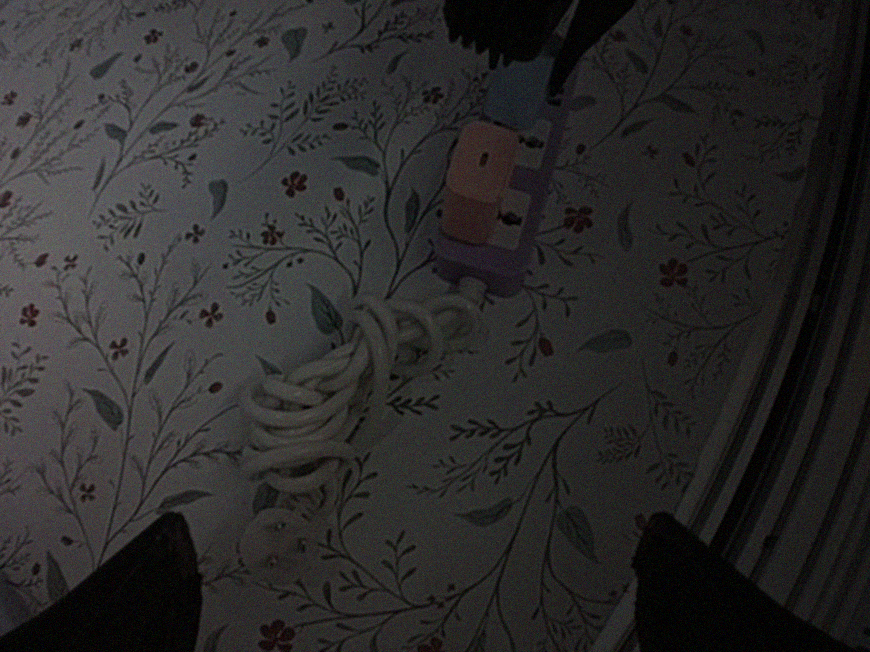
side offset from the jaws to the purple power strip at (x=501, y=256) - Right: 42 millimeters.
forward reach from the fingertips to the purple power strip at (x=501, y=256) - 201 millimeters.
